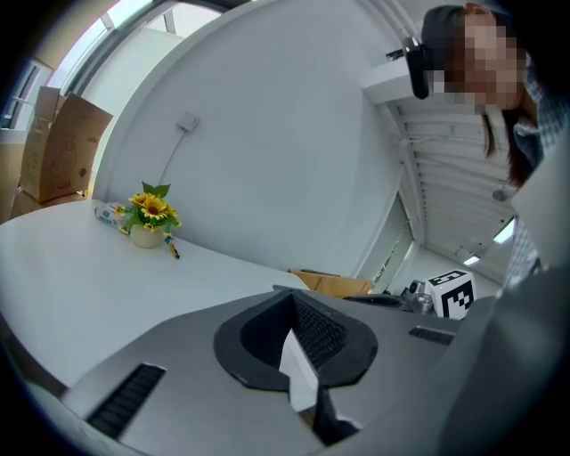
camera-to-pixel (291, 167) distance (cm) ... 74.0
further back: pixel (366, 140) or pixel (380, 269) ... pixel (380, 269)
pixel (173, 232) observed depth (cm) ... 55.5
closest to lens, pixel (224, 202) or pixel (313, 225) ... pixel (224, 202)
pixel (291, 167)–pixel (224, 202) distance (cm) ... 41.8
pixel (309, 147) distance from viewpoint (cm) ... 74.5
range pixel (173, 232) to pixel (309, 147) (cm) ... 89.4
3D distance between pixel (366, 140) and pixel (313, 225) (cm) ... 89.7
